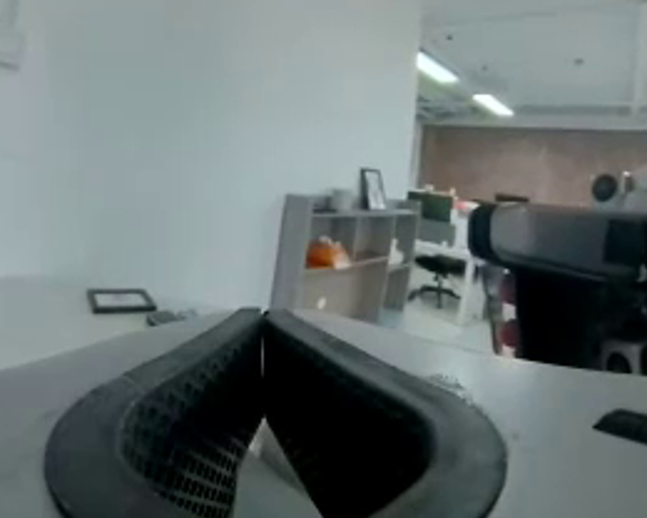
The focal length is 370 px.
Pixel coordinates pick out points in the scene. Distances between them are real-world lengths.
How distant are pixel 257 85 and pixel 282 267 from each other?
69.7 cm

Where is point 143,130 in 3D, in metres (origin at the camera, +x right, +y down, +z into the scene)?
(-0.505, -0.339, 0.930)

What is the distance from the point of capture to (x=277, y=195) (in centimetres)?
139.1

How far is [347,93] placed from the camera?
5.017ft

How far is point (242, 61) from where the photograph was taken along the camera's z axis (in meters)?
1.098

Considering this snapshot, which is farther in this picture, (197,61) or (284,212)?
(284,212)

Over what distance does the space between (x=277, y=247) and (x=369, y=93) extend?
843 mm

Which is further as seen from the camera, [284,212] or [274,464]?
[284,212]

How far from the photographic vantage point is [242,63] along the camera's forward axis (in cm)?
110.1

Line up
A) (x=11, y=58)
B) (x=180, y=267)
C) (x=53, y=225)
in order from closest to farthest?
1. (x=11, y=58)
2. (x=53, y=225)
3. (x=180, y=267)

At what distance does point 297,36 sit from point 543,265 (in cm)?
137.7

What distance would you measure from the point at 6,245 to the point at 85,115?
39.7 cm

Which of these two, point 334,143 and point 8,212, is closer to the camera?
point 8,212

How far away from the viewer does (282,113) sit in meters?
1.293

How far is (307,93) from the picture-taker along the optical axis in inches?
53.48

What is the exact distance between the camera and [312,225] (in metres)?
1.506

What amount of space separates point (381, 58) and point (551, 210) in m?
1.790

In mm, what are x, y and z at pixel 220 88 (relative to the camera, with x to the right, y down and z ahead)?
(-322, -530, 1070)

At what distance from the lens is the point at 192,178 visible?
1100 mm

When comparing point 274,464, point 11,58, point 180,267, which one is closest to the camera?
point 274,464

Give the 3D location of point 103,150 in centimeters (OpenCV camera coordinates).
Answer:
(-58.6, -26.1, 86.5)

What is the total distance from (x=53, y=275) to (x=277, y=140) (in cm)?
86.4

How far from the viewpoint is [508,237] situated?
158 mm
